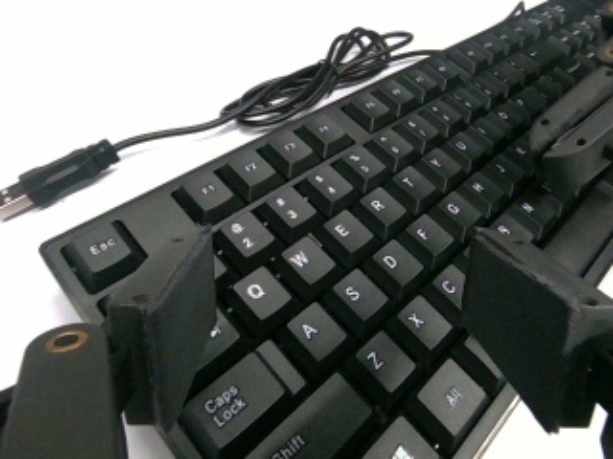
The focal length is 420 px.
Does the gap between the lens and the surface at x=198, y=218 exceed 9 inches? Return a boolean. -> false
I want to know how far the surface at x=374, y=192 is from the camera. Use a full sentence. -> The range from the camera to the surface at x=374, y=192 is 15.6 centimetres.
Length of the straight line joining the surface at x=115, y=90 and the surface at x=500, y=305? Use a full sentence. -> The segment joining the surface at x=115, y=90 and the surface at x=500, y=305 has a length of 19.2 centimetres.
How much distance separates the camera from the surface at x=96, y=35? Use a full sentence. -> In camera coordinates, the surface at x=96, y=35 has a depth of 22.1 centimetres.
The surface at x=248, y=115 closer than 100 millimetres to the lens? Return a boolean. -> false
